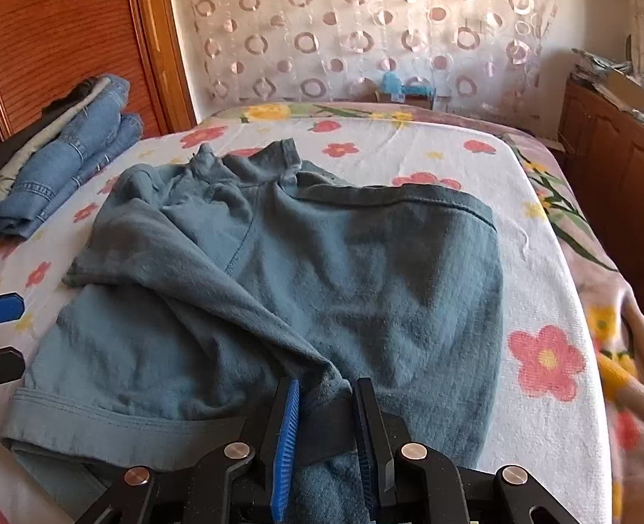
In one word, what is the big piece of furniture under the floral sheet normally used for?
Sleeping
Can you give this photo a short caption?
Folding clothes on a bed
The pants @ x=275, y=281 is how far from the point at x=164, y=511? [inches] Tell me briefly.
The distance is about 5.0 inches.
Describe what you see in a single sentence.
My black and blue gripper is at a partly folded blue-grey garment on a flower-patterned bed, with a stack of folded clothes including denim to the left and a circle-patterned curtain behind.
